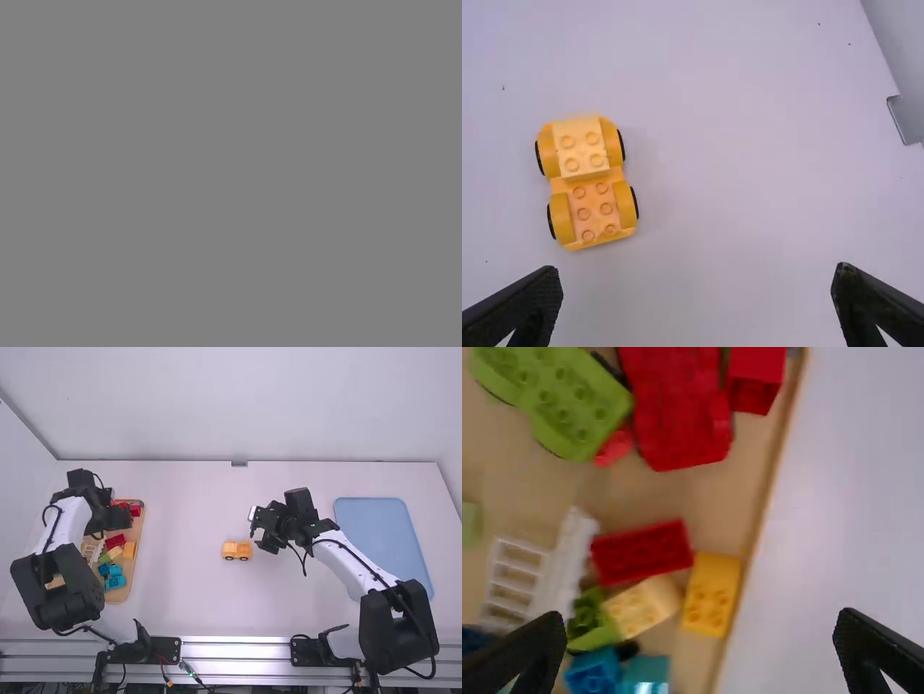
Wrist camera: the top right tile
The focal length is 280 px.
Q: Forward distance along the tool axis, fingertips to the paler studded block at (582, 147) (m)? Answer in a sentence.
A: In the gripper's forward direction, the gap from the tips to the paler studded block at (582, 147) measures 0.111 meters.
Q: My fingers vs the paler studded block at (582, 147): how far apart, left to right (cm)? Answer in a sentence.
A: The side offset from the fingertips to the paler studded block at (582, 147) works out to 7.7 centimeters left.
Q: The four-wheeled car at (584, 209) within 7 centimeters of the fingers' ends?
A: No.
